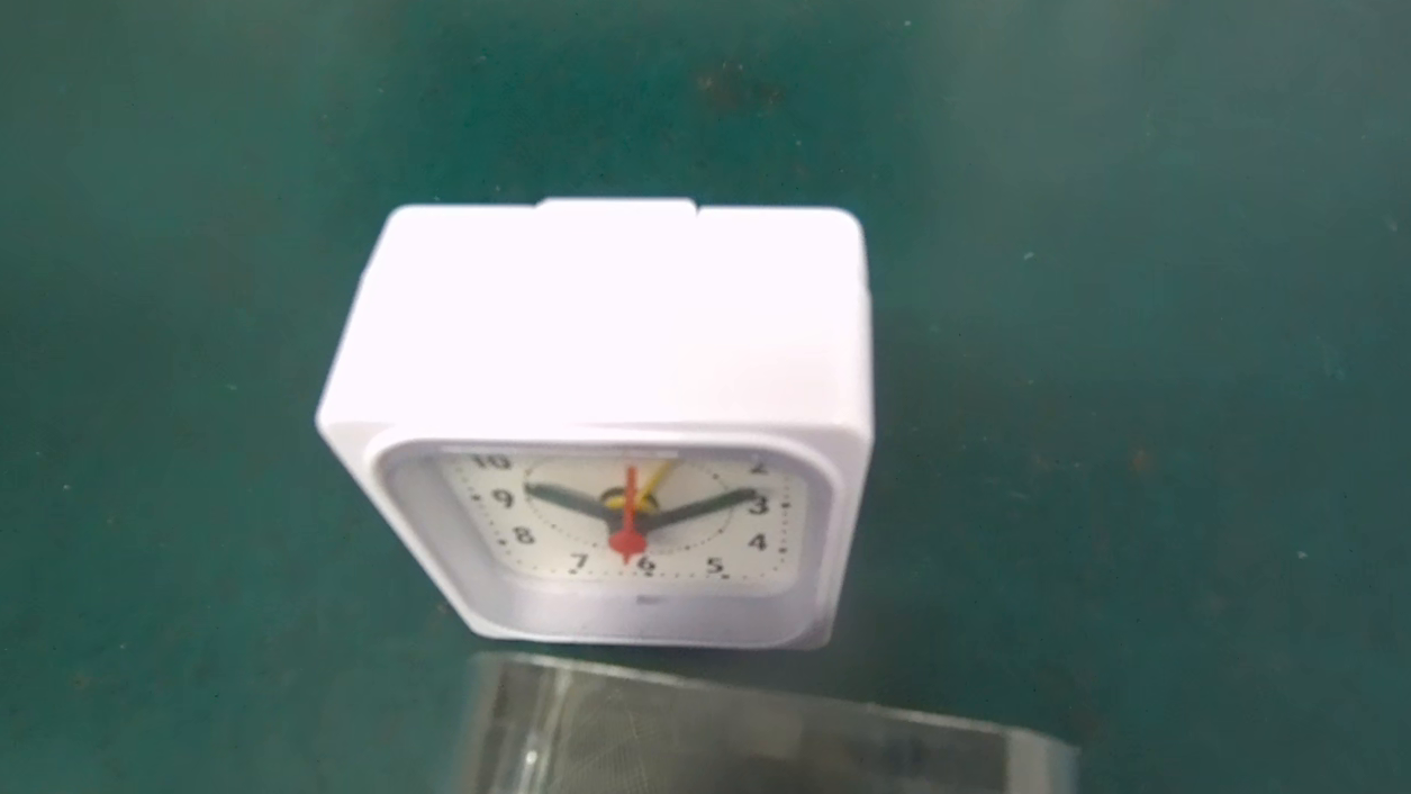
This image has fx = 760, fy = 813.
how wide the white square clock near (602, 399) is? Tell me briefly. Width-wise, the white square clock near (602, 399) comes in at 0.062m.
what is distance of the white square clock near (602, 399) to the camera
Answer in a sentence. From the viewpoint of this photo, the white square clock near (602, 399) is 0.083m away.
